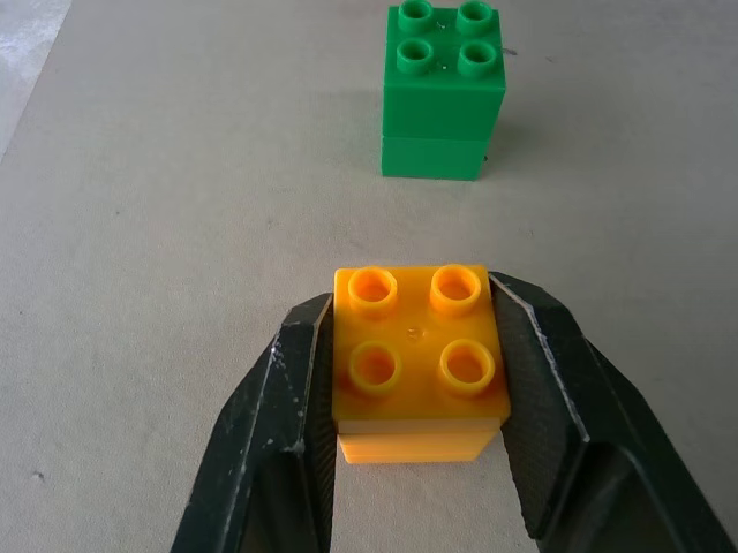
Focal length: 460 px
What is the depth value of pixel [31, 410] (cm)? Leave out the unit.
11.4
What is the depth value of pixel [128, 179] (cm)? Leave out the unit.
14.5
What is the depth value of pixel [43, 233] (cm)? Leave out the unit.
13.5
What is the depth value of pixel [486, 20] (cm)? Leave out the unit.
11.4
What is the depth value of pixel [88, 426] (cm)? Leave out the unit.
11.2
